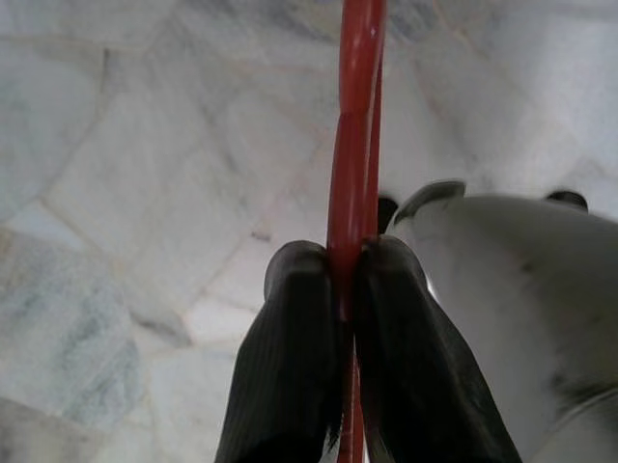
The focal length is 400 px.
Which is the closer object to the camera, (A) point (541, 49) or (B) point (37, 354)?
(A) point (541, 49)

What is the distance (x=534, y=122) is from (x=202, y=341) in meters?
0.64

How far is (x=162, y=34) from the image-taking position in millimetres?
612

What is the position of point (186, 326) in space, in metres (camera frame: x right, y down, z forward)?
(-0.221, 0.170, 0.682)

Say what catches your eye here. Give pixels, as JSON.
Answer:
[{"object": "red hanger", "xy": [356, 124]}]

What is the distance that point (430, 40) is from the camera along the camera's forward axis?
0.57 meters

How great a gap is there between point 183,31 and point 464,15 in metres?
0.43

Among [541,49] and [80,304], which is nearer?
[541,49]

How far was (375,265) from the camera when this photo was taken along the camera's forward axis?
78 mm

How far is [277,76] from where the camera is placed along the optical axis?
60.1cm

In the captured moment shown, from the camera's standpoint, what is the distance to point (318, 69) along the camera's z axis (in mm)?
593

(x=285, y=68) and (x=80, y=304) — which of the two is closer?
(x=285, y=68)

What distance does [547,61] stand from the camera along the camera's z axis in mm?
563

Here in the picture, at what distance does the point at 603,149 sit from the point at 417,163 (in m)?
0.27

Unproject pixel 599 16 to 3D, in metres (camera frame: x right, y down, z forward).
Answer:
(0.404, -0.301, 0.549)

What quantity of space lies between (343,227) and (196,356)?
2.216ft

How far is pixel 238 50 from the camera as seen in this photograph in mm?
602

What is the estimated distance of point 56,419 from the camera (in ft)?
2.44
